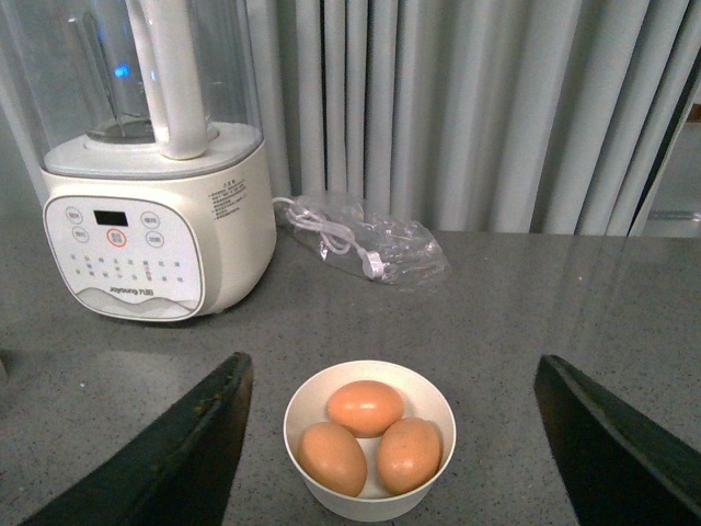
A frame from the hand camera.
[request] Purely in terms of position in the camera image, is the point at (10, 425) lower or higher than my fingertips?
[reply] lower
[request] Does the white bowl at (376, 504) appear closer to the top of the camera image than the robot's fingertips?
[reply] no
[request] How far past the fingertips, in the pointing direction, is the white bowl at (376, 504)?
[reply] roughly 3 inches
